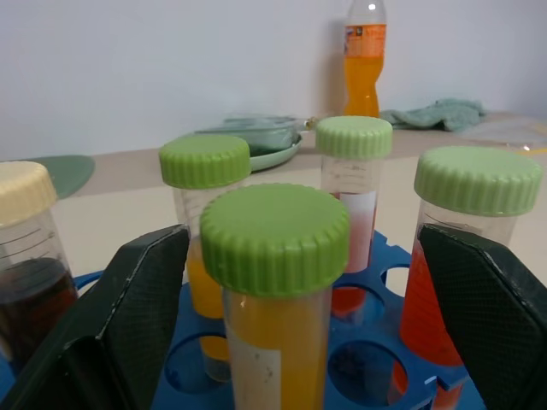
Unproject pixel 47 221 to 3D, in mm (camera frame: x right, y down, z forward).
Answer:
(-75, 5, 111)

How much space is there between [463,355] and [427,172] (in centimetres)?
5.2

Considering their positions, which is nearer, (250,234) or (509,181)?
(250,234)

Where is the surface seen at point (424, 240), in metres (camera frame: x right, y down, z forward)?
(0.046, 0.011, 0.104)

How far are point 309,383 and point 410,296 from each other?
0.178ft

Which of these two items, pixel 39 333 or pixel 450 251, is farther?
pixel 39 333

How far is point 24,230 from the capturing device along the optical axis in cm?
10.4

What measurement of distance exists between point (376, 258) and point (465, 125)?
0.55 m

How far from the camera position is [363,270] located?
0.583ft

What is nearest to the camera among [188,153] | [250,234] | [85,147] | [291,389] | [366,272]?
[250,234]

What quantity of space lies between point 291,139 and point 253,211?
406 millimetres

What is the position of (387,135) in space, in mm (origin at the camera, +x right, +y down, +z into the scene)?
(49, -31, 146)

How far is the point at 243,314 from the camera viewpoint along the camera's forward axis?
7.4 centimetres

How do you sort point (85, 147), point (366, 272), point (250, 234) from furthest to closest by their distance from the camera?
point (85, 147), point (366, 272), point (250, 234)

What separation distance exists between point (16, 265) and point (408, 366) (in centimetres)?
13.8

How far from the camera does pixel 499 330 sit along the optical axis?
65mm

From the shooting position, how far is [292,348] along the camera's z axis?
0.262 ft

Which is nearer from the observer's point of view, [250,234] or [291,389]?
[250,234]

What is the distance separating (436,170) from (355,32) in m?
0.48

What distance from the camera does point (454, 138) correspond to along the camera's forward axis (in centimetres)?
57.3

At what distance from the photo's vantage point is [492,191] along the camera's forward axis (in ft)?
0.30

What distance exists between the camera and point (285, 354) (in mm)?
80

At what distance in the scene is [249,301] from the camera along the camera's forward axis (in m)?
0.07
